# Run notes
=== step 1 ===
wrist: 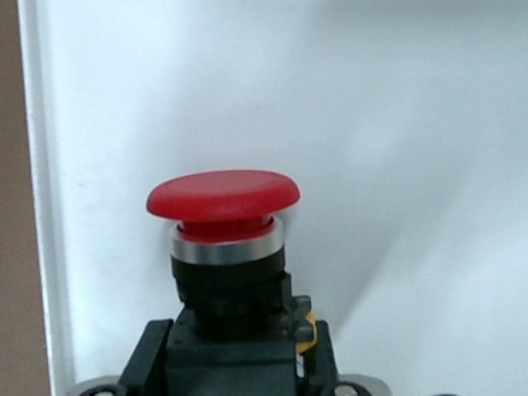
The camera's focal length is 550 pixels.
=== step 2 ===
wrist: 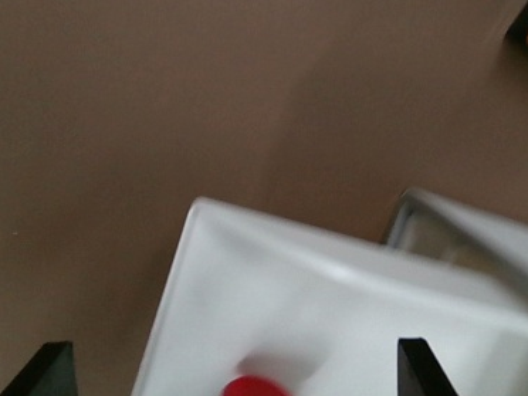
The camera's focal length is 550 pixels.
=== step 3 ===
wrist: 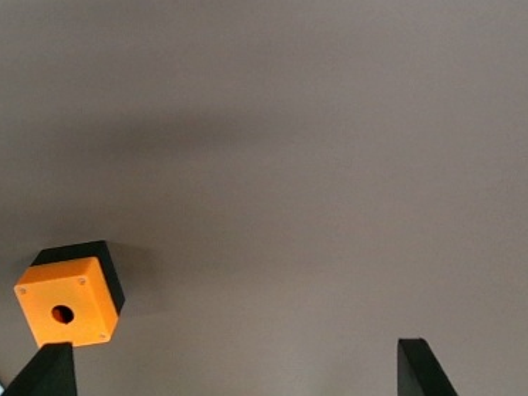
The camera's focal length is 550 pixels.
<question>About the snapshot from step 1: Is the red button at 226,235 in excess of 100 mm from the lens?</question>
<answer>yes</answer>
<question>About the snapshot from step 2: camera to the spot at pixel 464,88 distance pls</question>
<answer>The depth of the spot at pixel 464,88 is 419 mm.</answer>
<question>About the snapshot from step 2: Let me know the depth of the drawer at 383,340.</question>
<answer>The camera depth at the drawer at 383,340 is 309 mm.</answer>
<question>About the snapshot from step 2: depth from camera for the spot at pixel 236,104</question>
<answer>The camera depth at the spot at pixel 236,104 is 412 mm.</answer>
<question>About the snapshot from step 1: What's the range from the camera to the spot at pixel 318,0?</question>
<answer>Measured from the camera, the spot at pixel 318,0 is 163 mm away.</answer>
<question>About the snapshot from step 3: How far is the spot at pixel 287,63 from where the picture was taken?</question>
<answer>The range from the camera to the spot at pixel 287,63 is 489 mm.</answer>
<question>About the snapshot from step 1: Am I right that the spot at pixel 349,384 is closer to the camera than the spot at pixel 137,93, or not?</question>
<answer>yes</answer>
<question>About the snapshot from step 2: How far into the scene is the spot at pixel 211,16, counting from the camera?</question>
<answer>The camera depth at the spot at pixel 211,16 is 391 mm.</answer>
